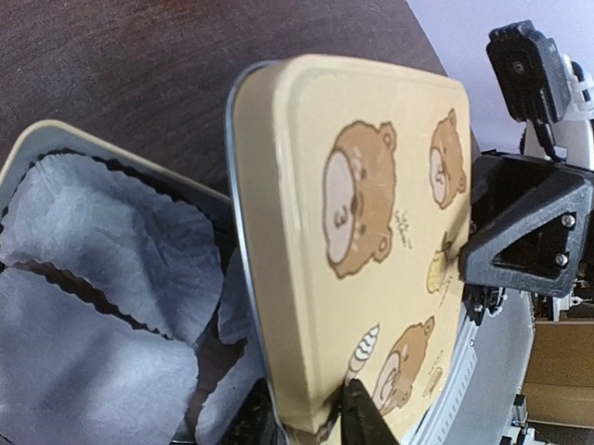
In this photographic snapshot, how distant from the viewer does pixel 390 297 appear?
0.311ft

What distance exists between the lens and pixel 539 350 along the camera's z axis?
6.878 ft

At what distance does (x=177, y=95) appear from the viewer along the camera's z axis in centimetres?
14.6

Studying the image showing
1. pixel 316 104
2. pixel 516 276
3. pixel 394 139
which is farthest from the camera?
pixel 516 276

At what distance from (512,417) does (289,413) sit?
83.0cm

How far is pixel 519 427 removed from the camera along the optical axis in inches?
22.61

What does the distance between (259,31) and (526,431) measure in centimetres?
102.7

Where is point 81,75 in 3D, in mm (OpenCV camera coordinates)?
(-109, -76, 112)

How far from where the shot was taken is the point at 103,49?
0.389 feet

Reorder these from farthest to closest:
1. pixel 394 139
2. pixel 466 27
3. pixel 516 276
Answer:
pixel 466 27 > pixel 516 276 > pixel 394 139

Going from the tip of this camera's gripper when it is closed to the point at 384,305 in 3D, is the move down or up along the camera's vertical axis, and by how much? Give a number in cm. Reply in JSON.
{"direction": "up", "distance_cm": 3.0}

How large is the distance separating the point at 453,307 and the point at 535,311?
0.864m

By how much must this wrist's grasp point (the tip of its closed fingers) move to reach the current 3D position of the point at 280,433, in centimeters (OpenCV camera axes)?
(-0.9, 1.2, -0.7)

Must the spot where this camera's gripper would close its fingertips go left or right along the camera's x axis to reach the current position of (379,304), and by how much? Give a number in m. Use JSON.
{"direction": "right", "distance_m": 0.021}

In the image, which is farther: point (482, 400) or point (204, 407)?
point (482, 400)

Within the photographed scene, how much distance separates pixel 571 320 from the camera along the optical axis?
6.787 feet

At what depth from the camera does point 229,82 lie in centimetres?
16.7

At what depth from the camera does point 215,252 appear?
0.139 metres

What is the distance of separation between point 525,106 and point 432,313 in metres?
0.122

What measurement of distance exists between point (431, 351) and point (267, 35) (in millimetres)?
219

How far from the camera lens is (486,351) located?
0.399m

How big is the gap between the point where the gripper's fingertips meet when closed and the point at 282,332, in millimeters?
39

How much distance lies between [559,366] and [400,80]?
3.028 metres

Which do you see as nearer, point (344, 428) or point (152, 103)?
point (344, 428)

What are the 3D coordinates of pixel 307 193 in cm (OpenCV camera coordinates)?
(0.1, -0.8, 6.2)

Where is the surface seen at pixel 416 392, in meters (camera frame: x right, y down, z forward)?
(0.056, 0.081, 0.137)

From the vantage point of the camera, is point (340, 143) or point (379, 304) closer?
point (340, 143)
